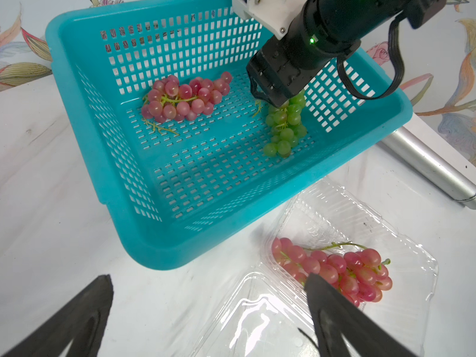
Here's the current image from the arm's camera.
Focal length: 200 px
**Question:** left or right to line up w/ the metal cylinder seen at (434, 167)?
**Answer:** Pretty sure it's right.

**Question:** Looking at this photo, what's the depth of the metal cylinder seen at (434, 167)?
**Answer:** 31.6 cm from the camera.

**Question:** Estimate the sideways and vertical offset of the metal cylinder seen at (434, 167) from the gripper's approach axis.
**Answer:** It's 35.5 cm to the right and 4.5 cm down.

